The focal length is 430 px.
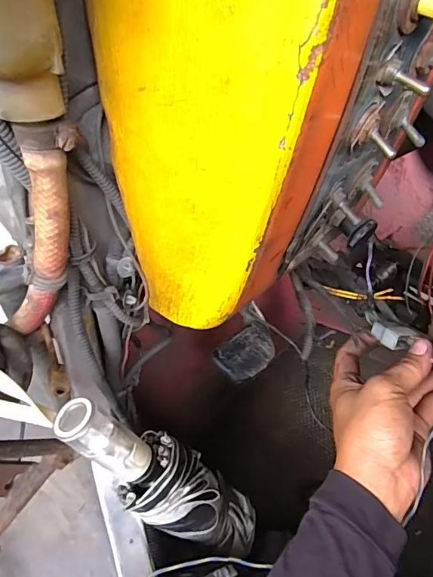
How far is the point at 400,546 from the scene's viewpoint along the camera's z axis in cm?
26.8

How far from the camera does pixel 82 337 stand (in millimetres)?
333

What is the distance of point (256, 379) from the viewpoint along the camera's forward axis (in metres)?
0.760

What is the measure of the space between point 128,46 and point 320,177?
11.7cm

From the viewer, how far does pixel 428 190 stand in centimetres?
136.0

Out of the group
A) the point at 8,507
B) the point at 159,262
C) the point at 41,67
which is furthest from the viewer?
the point at 8,507

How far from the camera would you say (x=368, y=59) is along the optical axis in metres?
0.189

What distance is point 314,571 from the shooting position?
0.833 ft

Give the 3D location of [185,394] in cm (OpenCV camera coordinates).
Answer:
(-5.0, 17.7, 72.5)

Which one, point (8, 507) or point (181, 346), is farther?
point (181, 346)

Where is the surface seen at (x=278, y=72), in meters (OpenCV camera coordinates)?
(0.025, -0.085, 0.167)

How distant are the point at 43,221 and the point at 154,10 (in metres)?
0.126

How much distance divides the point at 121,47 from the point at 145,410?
570 mm

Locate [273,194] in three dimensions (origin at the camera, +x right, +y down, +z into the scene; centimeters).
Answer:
(2.7, -4.4, 20.2)

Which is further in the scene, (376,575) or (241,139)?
(376,575)

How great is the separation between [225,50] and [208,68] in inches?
0.49

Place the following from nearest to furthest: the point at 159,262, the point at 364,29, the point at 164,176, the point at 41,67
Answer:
1. the point at 364,29
2. the point at 41,67
3. the point at 164,176
4. the point at 159,262

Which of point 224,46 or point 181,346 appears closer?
point 224,46

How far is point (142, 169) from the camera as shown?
262 mm

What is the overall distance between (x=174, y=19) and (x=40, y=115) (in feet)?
0.261

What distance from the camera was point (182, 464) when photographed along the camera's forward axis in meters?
0.371

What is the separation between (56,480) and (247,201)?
61.9 cm

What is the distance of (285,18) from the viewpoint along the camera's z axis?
156 mm
